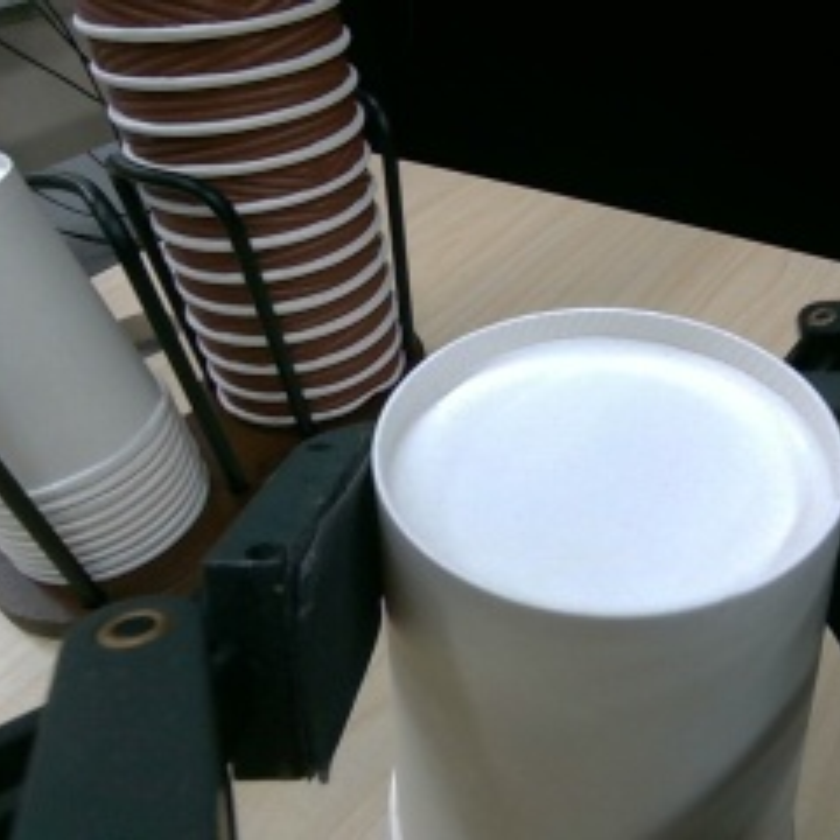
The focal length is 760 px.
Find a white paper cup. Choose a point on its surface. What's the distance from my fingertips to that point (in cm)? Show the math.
Where the fingertips would meet: pixel (608, 464), depth ~ 11.2 cm
White paper cup: pixel (614, 463), depth ~ 8.8 cm
Forward = object depth - fingertip depth = 8.8 - 11.2 = -2.4 cm
Right of the fingertips ~ -0.2 cm
Down from the fingertips ~ -0.1 cm
Total distance = sqrt(forward**2 + right**2 + down**2) = sqrt((-2.4)**2 + (-0.2)**2 + (-0.1)**2) = 2.4 cm
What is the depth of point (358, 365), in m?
0.320
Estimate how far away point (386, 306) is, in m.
0.326
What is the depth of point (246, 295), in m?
0.283
